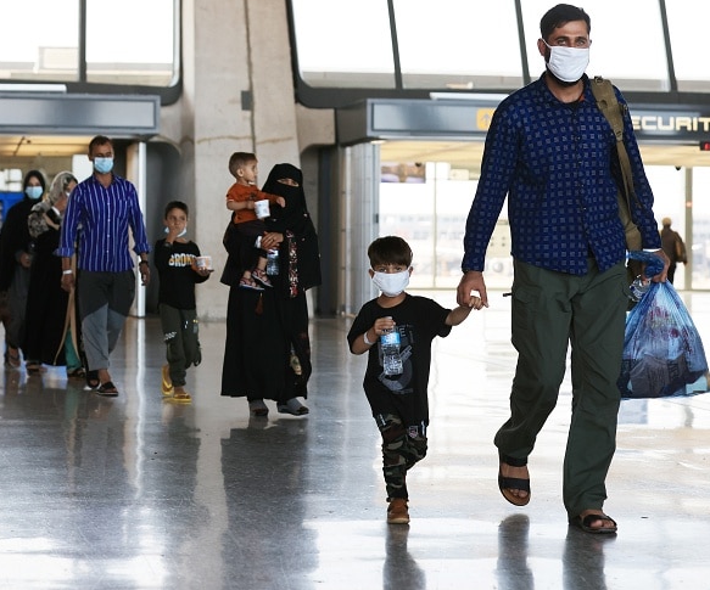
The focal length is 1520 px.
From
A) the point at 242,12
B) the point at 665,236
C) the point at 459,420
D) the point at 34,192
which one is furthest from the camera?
the point at 665,236

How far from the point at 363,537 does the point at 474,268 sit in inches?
38.2

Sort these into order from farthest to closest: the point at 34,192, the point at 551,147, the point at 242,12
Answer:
the point at 242,12 > the point at 34,192 > the point at 551,147

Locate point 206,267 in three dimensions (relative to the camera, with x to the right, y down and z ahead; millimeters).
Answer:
(-935, -176, 9563)

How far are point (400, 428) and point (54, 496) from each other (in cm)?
139

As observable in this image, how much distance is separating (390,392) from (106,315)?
4.67m

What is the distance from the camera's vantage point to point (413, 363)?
5.37m

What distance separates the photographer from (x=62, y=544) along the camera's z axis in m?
4.84

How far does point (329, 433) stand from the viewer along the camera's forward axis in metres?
7.77

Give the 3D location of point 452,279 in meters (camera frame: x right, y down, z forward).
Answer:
(2.05, -0.33, 31.90)

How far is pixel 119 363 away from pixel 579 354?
24.6 feet

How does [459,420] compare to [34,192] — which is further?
[34,192]

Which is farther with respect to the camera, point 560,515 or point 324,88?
point 324,88

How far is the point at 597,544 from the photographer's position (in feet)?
15.9

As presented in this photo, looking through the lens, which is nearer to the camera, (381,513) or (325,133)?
(381,513)

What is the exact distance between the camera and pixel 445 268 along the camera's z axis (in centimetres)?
3178

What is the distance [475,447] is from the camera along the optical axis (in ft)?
23.7

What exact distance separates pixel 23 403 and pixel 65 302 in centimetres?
241

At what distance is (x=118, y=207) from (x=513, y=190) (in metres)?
4.83

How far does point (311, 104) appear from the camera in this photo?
21044mm

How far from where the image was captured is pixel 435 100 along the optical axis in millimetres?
19605

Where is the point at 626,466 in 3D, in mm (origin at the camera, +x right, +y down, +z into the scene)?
(1175, 743, 6574)

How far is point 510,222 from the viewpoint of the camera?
528 centimetres
